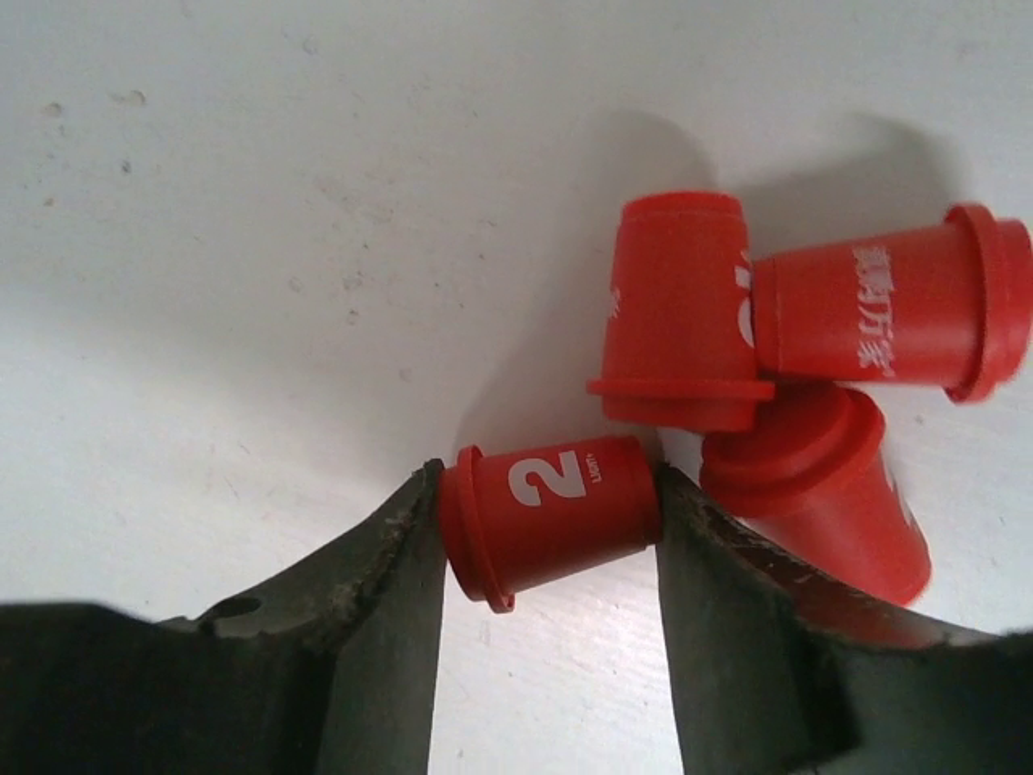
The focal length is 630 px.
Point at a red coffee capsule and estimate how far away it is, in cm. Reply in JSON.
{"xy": [528, 517], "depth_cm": 12.8}
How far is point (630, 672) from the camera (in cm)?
15.9
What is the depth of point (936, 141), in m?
0.13
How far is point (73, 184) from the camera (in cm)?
16.1
